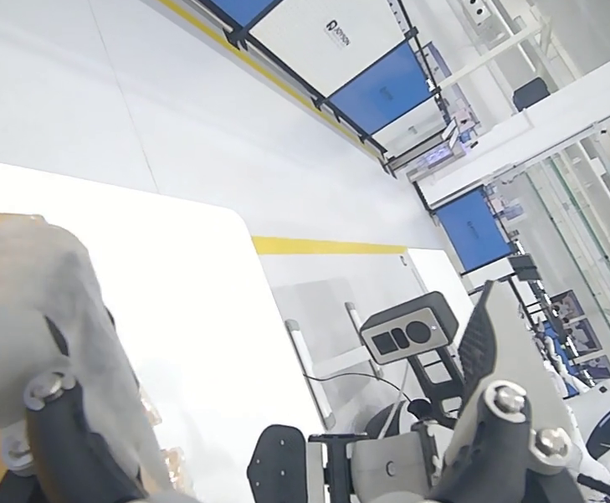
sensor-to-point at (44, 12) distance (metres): 1.4
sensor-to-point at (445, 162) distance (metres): 6.0
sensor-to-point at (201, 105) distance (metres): 2.1
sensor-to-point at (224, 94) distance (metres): 2.4
